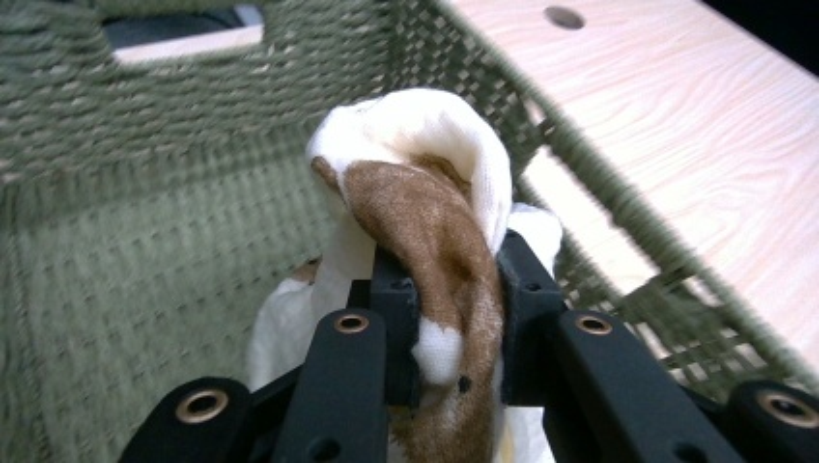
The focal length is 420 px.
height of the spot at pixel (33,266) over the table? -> about 0 millimetres
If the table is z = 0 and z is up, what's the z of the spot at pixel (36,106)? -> about 50 millimetres
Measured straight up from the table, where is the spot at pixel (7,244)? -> about 0 millimetres
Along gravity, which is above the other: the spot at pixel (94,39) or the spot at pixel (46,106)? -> the spot at pixel (94,39)
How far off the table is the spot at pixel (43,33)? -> about 89 millimetres
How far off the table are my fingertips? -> about 139 millimetres
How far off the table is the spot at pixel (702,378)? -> about 80 millimetres
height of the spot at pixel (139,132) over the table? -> about 21 millimetres
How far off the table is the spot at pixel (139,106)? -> about 39 millimetres
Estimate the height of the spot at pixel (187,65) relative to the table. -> about 61 millimetres
